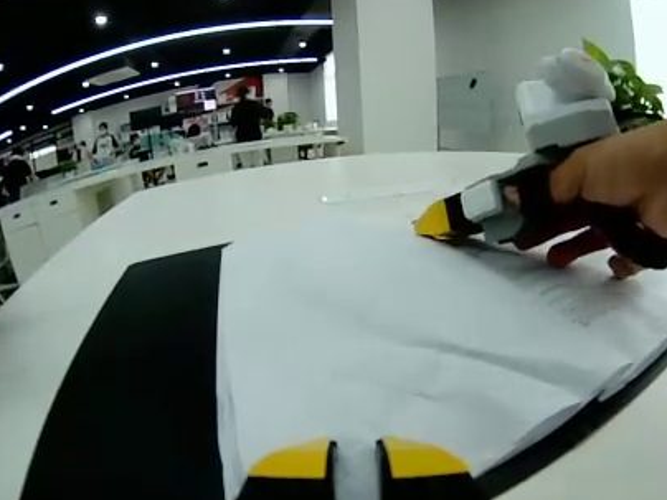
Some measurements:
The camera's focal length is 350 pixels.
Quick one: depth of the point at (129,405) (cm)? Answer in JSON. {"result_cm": 14.1}
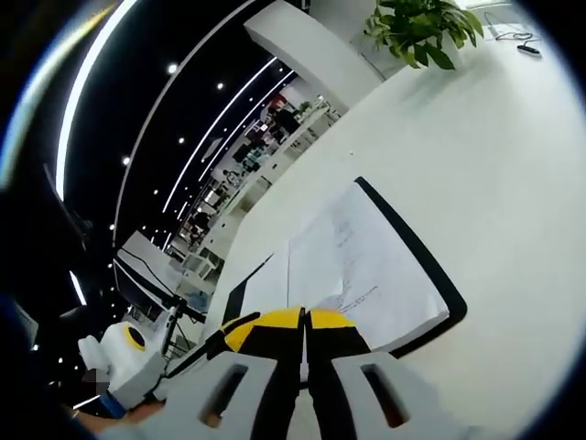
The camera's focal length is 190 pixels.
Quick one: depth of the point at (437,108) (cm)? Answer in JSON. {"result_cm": 28.0}
